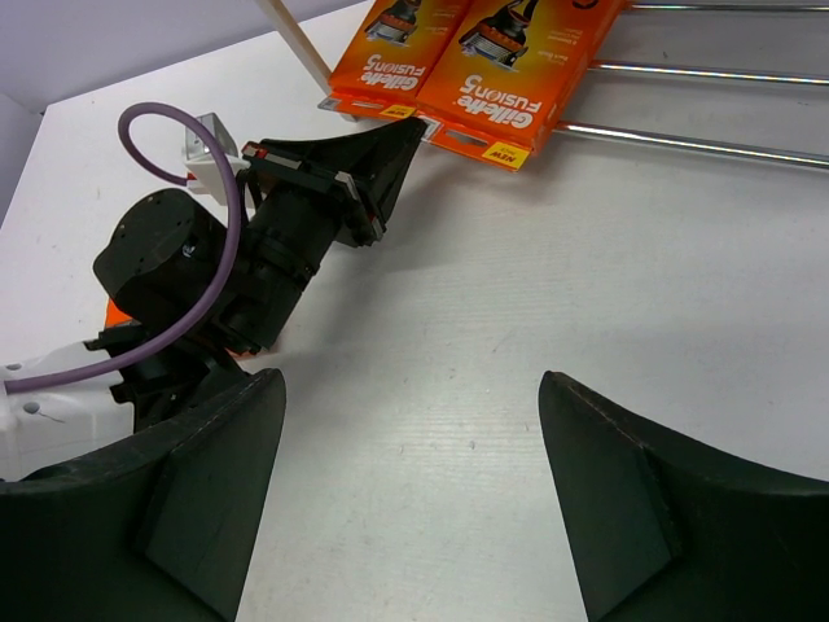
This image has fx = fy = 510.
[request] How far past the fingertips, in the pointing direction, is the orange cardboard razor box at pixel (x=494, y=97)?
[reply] roughly 27.6 cm
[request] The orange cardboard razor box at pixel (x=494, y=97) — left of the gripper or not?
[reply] no
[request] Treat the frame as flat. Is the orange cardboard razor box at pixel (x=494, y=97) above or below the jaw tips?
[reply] above
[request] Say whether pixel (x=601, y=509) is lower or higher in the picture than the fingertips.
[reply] lower
